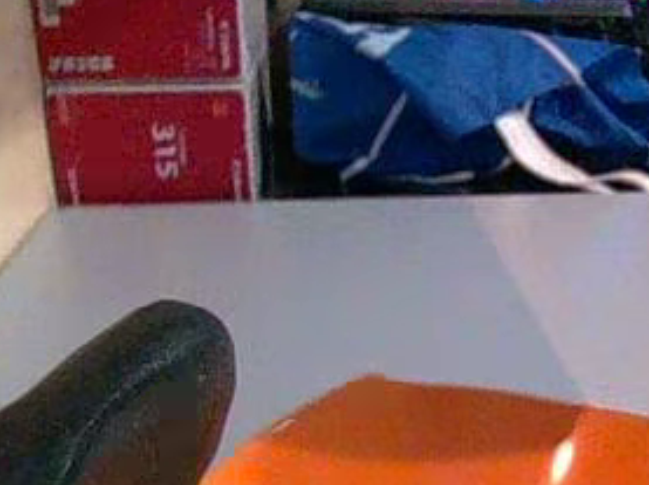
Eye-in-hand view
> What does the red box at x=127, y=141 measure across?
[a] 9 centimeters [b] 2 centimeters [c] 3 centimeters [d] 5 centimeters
[a]
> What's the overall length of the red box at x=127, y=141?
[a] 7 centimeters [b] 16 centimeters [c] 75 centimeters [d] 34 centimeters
[b]
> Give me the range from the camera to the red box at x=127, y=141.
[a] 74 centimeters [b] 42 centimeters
[a]
